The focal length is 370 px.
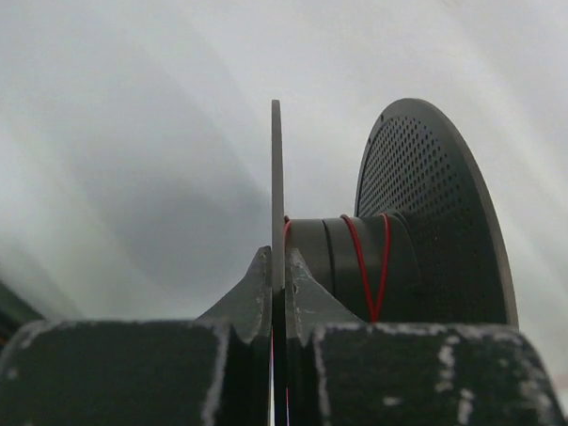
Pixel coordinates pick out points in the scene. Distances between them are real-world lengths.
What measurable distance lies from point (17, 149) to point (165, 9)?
201mm

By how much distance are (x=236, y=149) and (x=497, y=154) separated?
0.307 meters

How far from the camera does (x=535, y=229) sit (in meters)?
0.420

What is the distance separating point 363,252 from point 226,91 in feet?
0.856

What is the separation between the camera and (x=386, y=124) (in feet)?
0.713

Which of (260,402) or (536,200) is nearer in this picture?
(260,402)

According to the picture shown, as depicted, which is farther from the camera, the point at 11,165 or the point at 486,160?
the point at 486,160

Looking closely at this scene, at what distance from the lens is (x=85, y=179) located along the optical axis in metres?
0.331

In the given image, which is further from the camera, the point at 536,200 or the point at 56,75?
the point at 536,200

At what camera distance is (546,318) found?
0.400m

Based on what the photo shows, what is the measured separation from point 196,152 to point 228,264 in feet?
0.370

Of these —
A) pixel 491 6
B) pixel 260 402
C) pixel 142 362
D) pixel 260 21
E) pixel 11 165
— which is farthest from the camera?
pixel 491 6

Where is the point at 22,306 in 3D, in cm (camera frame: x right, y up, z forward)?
(-20.0, -7.1, 27.9)

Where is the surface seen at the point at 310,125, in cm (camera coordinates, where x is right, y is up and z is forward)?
(2.8, 9.2, 38.8)

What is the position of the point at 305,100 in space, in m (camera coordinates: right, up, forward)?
(0.023, 0.121, 0.393)

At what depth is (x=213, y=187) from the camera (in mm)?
353

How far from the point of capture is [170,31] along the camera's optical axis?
1.239ft

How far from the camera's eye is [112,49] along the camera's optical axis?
361 mm

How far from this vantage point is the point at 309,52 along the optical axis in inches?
16.01

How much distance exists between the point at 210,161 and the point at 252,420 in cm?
31.4

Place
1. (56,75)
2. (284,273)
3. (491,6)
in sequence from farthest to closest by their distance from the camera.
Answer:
(491,6)
(56,75)
(284,273)

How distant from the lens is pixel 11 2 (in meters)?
0.350

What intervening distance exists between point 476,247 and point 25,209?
34.7cm
